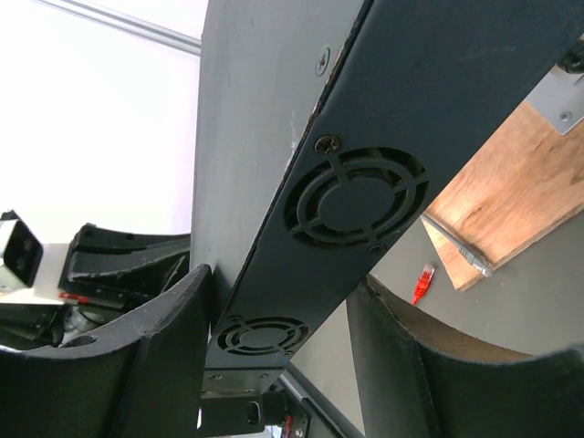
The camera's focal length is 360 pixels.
**Starting your eye at the red plug @ x=422, y=285 in the image and moving it to the wooden block @ x=520, y=187, does your gaze move right or left?
(A) right
(B) left**
A

**For someone opposite the camera, to bring the red plug @ x=422, y=285 closer to the wooden block @ x=520, y=187, should I say move it to your left or right?
(A) right
(B) left**
B

**Which is safer from a crop that removes the top part of the photo, the red plug @ x=422, y=285 or the wooden block @ x=520, y=187?
(A) the red plug
(B) the wooden block**
A

